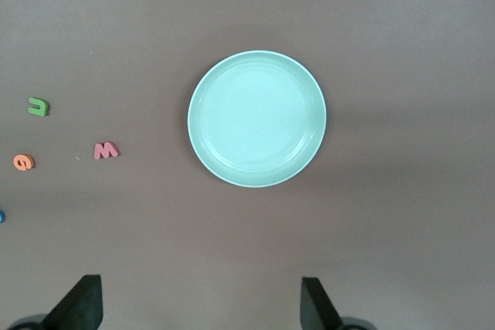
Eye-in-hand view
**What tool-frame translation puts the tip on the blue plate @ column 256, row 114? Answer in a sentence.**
For the jaws to reach the blue plate, they need to travel 2.3 in to the right, 3.5 in up and 13.7 in forward.

